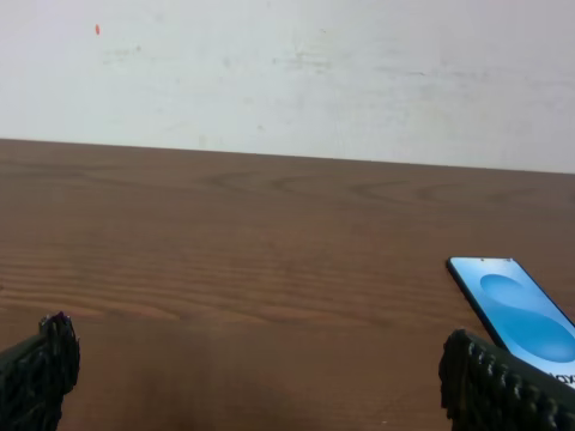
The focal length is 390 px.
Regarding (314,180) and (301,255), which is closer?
(301,255)

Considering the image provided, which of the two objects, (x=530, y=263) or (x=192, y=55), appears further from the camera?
(x=192, y=55)

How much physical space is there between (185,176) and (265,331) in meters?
0.284

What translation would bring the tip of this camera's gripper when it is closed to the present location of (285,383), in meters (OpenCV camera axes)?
(0.006, 0.084, 0.177)

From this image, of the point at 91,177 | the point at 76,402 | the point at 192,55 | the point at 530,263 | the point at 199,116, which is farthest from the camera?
the point at 199,116

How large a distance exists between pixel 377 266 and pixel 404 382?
5.18 inches

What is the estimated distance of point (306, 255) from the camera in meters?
0.399

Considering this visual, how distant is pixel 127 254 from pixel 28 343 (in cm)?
30.8

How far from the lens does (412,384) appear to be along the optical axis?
0.933ft

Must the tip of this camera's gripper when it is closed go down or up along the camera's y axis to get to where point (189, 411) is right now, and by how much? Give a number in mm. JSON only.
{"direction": "down", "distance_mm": 92}

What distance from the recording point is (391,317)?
33.9 cm

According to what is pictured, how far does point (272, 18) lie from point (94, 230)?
354mm

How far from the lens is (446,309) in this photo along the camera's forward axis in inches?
14.02

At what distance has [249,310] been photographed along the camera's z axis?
326 mm

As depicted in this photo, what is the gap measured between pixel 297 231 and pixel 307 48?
0.888 ft

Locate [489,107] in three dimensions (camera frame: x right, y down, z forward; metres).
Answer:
(0.305, -0.164, 0.610)

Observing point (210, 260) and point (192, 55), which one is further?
point (192, 55)

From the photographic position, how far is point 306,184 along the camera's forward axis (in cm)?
53.8

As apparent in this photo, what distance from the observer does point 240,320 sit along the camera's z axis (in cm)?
31.6

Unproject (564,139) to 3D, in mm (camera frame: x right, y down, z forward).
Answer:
(442, -122, 651)

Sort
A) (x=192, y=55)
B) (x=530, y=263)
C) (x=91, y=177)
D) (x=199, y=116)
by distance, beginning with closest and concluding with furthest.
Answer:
(x=530, y=263)
(x=91, y=177)
(x=192, y=55)
(x=199, y=116)

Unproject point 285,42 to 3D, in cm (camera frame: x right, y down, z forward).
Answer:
(-0.3, -23.7, 53.2)

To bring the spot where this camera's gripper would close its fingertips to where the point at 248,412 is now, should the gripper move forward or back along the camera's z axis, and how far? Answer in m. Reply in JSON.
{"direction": "forward", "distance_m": 0.155}

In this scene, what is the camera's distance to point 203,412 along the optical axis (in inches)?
9.68

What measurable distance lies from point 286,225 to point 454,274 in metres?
0.177

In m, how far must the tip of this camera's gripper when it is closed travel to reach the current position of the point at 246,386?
0.192

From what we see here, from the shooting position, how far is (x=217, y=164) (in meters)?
0.563
